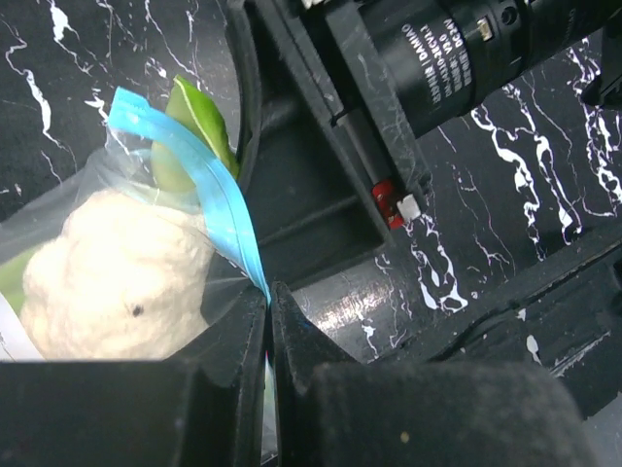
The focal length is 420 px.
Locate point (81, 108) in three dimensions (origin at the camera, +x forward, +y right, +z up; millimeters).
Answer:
(301, -173, 94)

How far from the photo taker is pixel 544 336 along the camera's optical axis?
0.412 meters

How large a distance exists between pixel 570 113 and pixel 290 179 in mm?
431

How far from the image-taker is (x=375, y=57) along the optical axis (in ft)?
0.440

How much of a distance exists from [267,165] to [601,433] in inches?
17.38

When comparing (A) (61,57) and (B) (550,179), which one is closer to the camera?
(A) (61,57)

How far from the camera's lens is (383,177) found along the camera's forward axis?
0.151m

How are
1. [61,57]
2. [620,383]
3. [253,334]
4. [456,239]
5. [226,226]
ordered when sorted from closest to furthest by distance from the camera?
[253,334], [226,226], [61,57], [456,239], [620,383]

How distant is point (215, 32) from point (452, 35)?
0.256m

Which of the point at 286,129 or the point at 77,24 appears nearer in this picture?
the point at 286,129

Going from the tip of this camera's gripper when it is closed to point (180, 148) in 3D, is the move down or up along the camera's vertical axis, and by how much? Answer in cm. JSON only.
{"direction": "up", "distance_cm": 4.9}

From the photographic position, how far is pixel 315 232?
6.32 inches

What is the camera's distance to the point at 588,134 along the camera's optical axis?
0.467 m

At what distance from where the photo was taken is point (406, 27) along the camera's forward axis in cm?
14.7

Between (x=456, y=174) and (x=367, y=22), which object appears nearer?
(x=367, y=22)

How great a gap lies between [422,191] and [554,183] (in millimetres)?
357

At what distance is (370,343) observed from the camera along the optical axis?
1.151 feet

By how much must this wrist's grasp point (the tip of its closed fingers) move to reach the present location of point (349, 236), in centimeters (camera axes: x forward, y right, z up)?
(1.3, 3.0, 1.8)

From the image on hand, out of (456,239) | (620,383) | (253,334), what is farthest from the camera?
(620,383)

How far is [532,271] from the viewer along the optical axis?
41.7cm

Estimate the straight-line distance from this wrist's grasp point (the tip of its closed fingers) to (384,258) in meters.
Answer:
0.231

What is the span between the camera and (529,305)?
41.1 centimetres

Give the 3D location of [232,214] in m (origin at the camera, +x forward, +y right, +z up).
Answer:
(0.138, -0.026, 0.006)

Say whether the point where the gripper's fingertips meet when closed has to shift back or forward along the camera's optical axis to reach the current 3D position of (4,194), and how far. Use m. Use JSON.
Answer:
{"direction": "forward", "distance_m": 0.127}

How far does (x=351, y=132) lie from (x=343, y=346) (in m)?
0.237

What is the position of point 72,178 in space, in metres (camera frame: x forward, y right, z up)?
(0.291, -0.174, 0.040)

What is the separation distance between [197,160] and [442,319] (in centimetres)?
30.0
